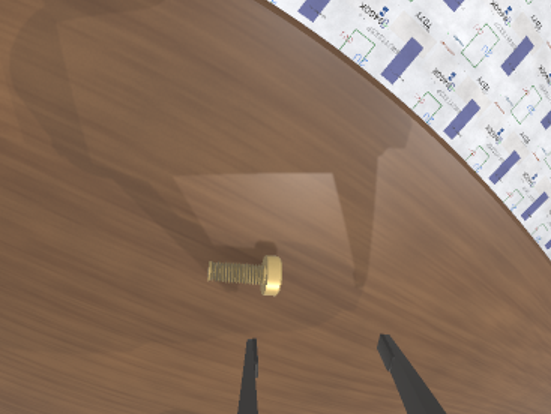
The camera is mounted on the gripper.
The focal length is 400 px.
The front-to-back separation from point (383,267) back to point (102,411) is 5 centimeters.
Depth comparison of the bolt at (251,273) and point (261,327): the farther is point (261,327).
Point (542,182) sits 101 centimeters from the camera.
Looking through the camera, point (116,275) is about 15 centimeters away.
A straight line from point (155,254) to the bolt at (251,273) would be 4 centimeters long.
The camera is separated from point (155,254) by 15 centimeters.
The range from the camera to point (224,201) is 14 centimeters.
